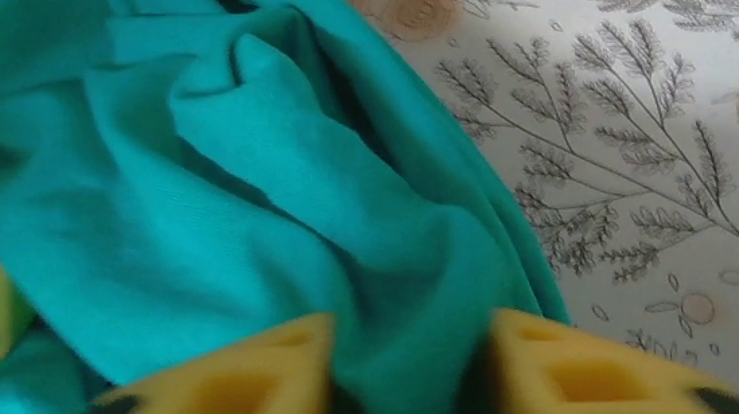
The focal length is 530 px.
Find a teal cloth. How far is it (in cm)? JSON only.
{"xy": [212, 161], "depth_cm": 14.1}
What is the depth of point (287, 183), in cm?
12.7
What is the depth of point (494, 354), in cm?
7.8
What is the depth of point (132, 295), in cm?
13.0
